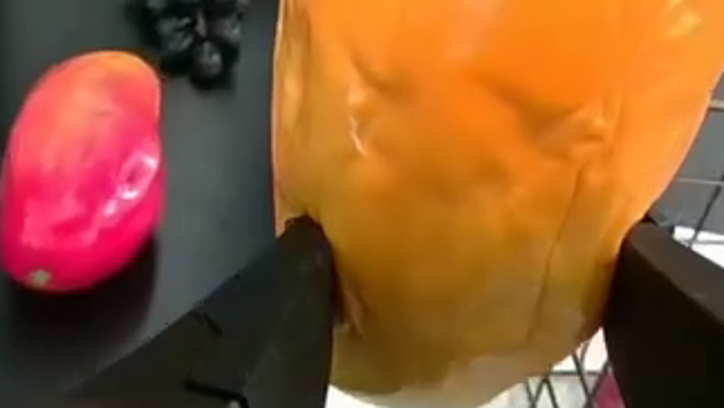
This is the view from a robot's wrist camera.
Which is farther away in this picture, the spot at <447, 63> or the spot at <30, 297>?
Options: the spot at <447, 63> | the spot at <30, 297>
the spot at <30, 297>
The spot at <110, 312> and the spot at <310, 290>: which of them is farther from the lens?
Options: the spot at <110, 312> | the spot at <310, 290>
the spot at <110, 312>
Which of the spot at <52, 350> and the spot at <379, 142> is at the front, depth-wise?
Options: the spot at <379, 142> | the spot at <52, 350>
the spot at <379, 142>
